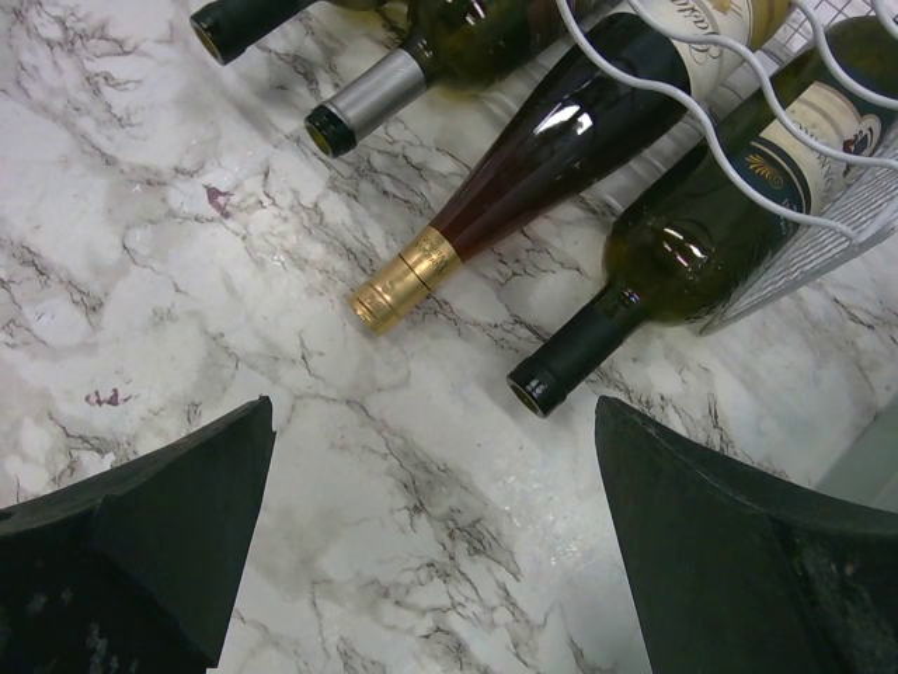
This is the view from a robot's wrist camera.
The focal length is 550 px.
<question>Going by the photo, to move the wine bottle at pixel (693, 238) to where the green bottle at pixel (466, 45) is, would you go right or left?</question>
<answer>left</answer>
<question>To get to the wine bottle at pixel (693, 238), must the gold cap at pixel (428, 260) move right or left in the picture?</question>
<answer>right</answer>
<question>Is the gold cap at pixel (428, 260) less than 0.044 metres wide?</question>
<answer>yep</answer>
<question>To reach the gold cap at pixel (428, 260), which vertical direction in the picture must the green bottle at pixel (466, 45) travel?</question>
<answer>down</answer>
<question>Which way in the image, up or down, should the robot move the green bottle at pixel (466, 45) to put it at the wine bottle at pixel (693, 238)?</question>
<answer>down</answer>
